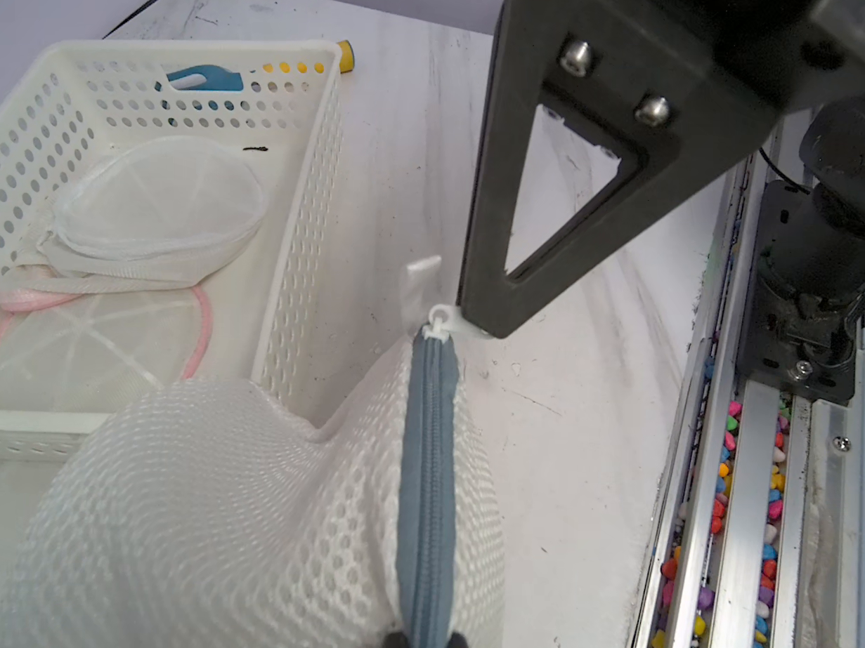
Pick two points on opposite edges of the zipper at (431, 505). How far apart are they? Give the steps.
Real size: about 1.1 cm
Opposite edges: (400, 504), (455, 507)
Size in the image = sqrt((455 - 400)^2 + (507 - 504)^2) = 55 px
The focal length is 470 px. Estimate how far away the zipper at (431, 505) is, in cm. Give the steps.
Depth = focal length * real size / size in the image = 470 * 1.1 / 55 = 9.4 cm
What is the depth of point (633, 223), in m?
0.122
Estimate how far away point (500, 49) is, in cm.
10.9
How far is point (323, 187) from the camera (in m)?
0.383
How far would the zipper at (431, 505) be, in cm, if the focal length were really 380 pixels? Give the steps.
Depth = focal length * real size / size in the image = 380 * 1.1 / 55 = 7.6 cm
